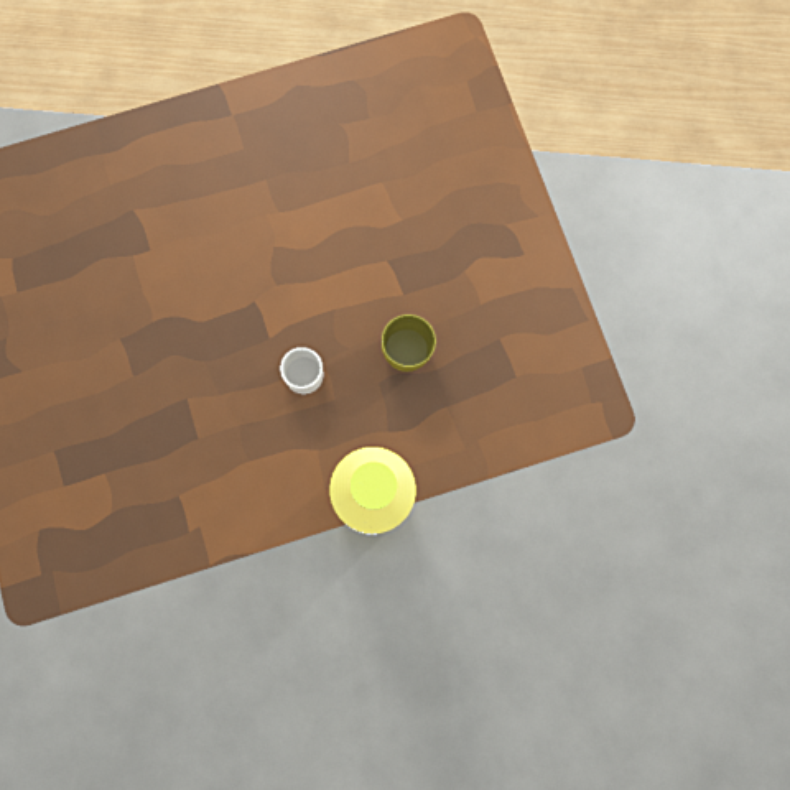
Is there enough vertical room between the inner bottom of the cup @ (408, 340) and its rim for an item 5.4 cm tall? no
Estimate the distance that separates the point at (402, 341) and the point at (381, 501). roughly 21.7 cm
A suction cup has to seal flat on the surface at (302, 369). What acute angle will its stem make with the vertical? roughly 1 degree
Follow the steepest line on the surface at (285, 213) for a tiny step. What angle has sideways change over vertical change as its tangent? roughly 90 degrees
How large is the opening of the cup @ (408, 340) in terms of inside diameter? roughly 4.3 cm
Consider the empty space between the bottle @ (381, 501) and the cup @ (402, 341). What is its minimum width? roughly 7.9 cm
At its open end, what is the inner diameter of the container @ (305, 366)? roughly 3.2 cm
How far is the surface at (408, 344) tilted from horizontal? roughly 0 degrees
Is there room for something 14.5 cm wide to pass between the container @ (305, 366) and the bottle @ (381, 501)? no
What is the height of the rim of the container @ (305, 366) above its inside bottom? roughly 2.6 cm
